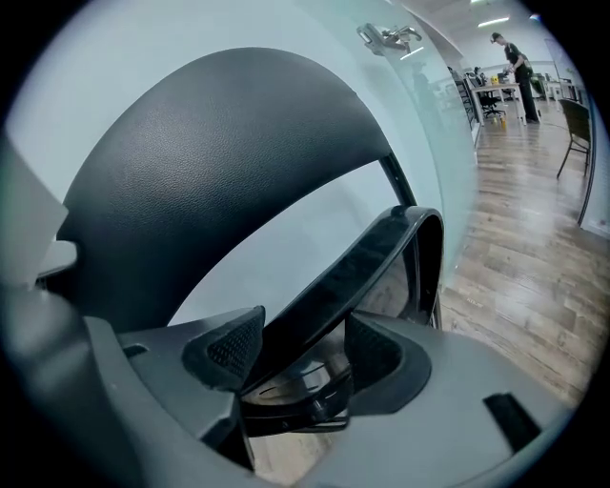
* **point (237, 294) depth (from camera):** 30.6 cm
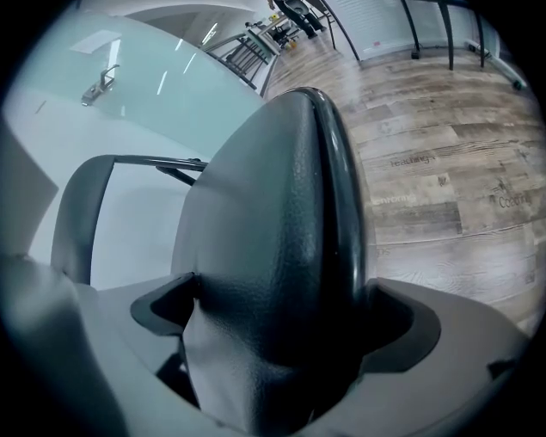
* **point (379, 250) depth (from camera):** 33.2 cm
